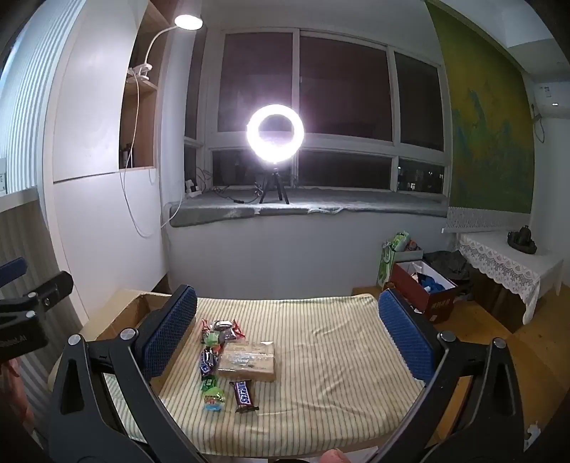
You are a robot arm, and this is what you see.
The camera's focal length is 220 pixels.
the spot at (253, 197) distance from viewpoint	45.8 inches
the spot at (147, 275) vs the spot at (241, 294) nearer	The spot at (147, 275)
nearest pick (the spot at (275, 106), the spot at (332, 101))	The spot at (275, 106)
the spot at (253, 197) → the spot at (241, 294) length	20.2 inches
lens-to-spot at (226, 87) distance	55.1 inches
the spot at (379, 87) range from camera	57.7 inches
